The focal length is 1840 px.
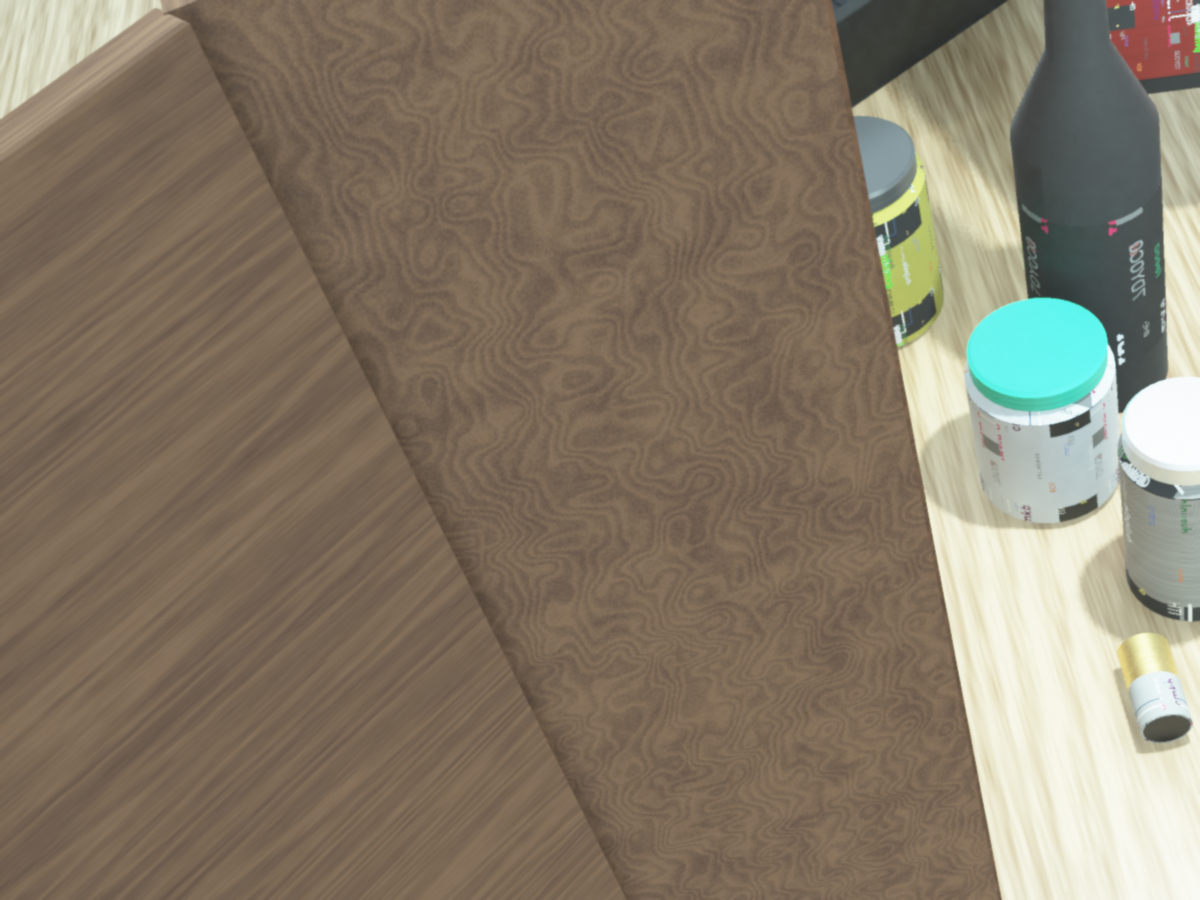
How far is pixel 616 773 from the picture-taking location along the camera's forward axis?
0.686 metres

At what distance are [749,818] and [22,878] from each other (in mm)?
317

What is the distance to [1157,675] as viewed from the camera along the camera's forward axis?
91.9cm

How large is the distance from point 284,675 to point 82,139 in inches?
7.30

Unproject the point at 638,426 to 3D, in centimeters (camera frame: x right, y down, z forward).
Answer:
(1.2, -0.7, 56.6)

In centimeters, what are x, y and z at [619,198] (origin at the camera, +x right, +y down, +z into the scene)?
(0.5, -6.9, 50.4)

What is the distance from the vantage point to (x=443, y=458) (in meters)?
0.552

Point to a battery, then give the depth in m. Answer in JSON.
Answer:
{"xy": [1154, 688], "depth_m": 0.914}

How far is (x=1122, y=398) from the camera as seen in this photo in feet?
3.474

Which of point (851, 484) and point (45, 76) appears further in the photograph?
point (45, 76)

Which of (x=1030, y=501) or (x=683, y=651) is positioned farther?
(x=1030, y=501)

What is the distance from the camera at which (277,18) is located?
0.439 m

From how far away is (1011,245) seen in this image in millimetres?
1181

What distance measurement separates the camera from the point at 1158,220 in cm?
98.3

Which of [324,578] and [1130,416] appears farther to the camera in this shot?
[1130,416]

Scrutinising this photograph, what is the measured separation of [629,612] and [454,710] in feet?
0.224

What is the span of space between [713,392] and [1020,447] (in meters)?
0.456

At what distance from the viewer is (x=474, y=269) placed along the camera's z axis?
507 millimetres
